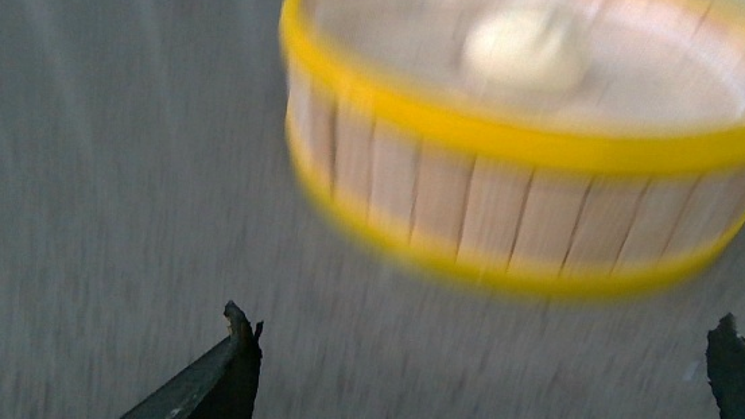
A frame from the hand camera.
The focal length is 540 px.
How far is the steamer basket at column 612, row 187 from where the picture was taken? [m]
=> Depth: 0.155 m.
Lateral offset direction of the steamer basket at column 612, row 187 relative to the TCP: left or right?
=> The answer is right.
In the image from the wrist camera, what shift lines the gripper up on the pale woven cloth liner at column 671, row 73? [m]
=> The move is 0.119 m to the right and 0.001 m up.
Along the tool's pointing axis, how far past the tip is the pale woven cloth liner at column 671, row 73? [m]
=> That'd be 0.210 m.
Looking through the gripper camera, what's the vertical distance between the gripper's aim line and the steamer basket at column 612, row 187? [m]
=> Around 0.003 m up, I think.
